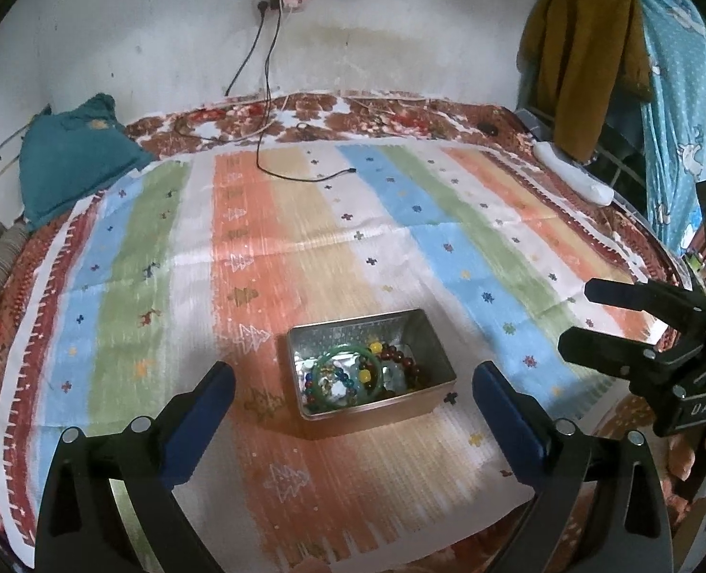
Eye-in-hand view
Q: Could you figure out which of the point at column 511, row 496 and the point at column 474, row 49 is farther away?
A. the point at column 511, row 496
B. the point at column 474, row 49
A: B.
Q: If I'm looking through this camera, how far away is the point at column 484, row 181?
A. 0.12 m
B. 0.71 m
C. 0.39 m
D. 0.21 m
A: B.
Q: what is distance of the point at column 336, row 258 to the camera
A. 0.43 m
B. 0.75 m
A: A.
Q: how far the point at column 484, row 181 from the point at column 336, row 258
A. 0.53 m
B. 0.81 m
C. 1.22 m
A: A.
